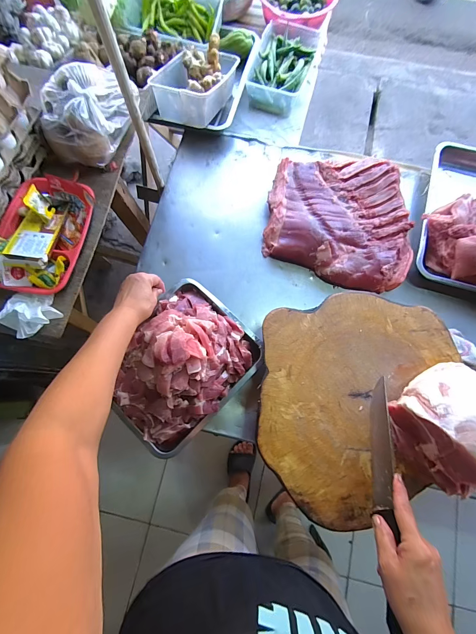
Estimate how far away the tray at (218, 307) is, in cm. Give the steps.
Endpoints: (232, 313), (125, 425)
True size ≈ 29.7 cm
Size in pixels = √((232 - 125)² + (425 - 313)²) = 155 px
Focal length ≈ 290 px
Depth = focal length · true size / size in pixels = 290 · 29.7 / 155 = 55.6 cm
